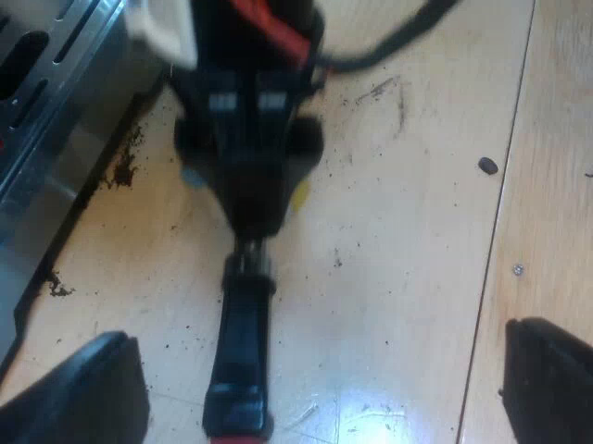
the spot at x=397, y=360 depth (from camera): 0.30 m
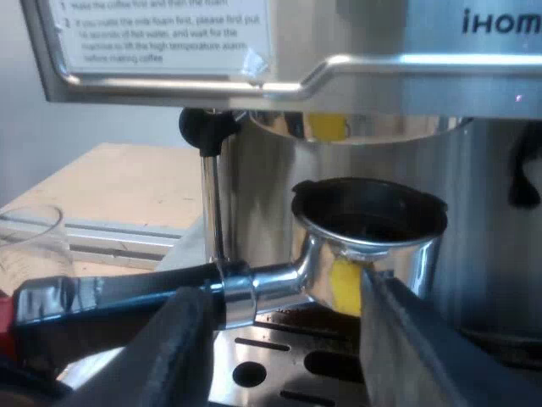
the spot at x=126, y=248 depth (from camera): 0.48 m
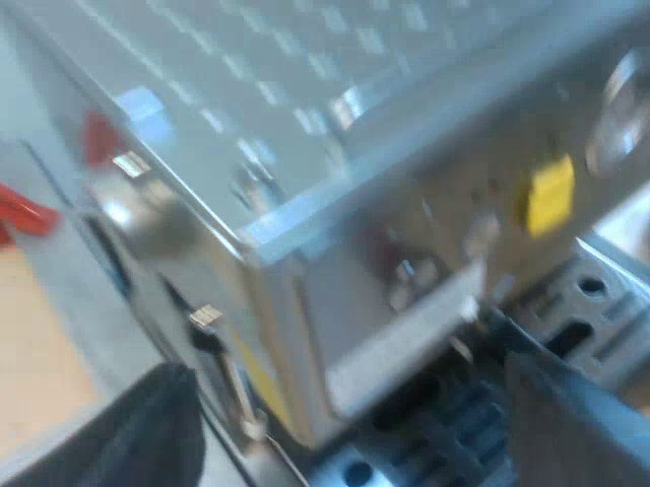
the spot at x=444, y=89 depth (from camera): 0.17 m
